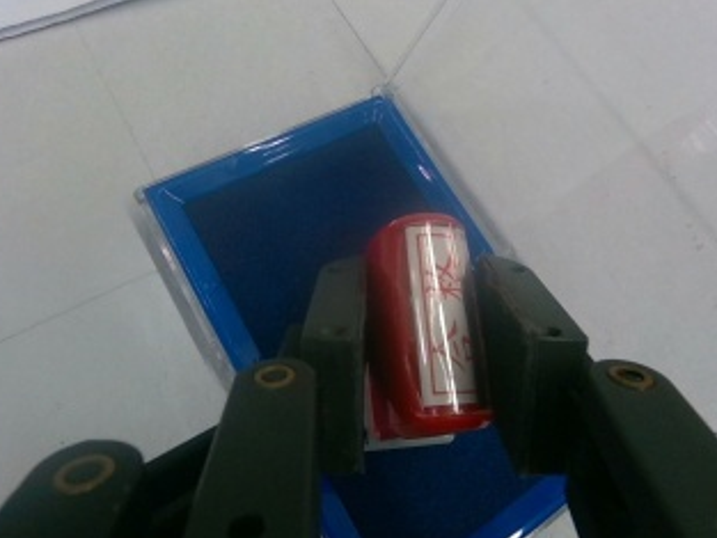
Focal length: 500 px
### Which is farther out, the spot at pixel 681,136 or the spot at pixel 457,440? Format: JSON
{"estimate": "spot at pixel 681,136"}

### Find an open blue case. Give the pixel, then the depth in m. Format: JSON
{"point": [271, 236], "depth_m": 0.145}

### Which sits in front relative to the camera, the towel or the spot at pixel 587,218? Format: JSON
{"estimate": null}

### Locate a red cylindrical stamp and estimate the distance from the camera (m). Format: JSON
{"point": [427, 328], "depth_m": 0.094}

